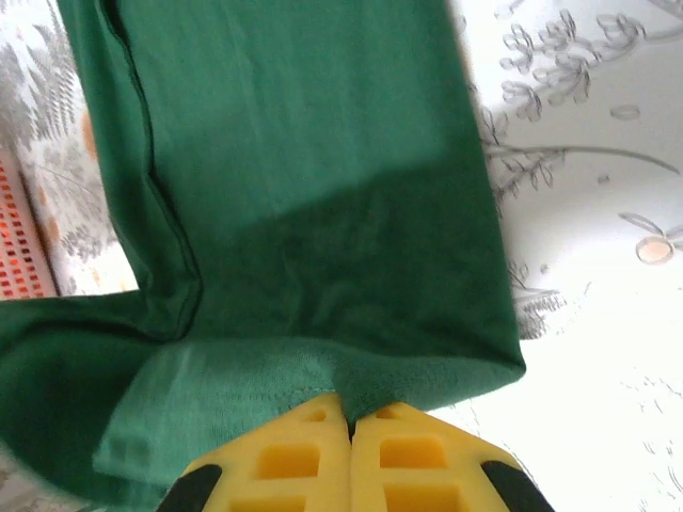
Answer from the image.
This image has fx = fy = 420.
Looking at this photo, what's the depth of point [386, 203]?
0.173 meters
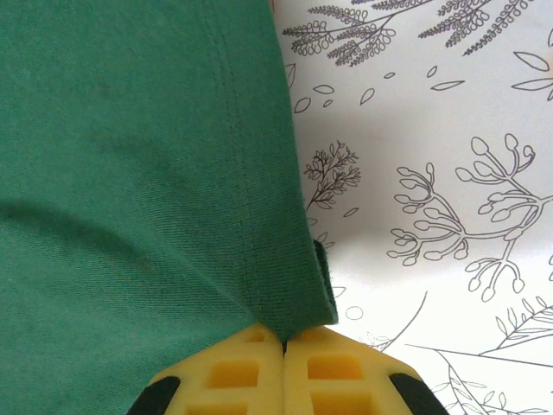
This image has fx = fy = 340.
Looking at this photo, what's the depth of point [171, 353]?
0.136 meters
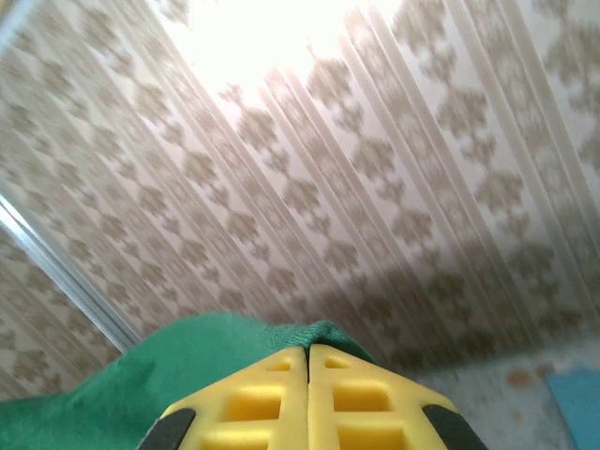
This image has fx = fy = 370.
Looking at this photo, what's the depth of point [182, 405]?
0.065 meters
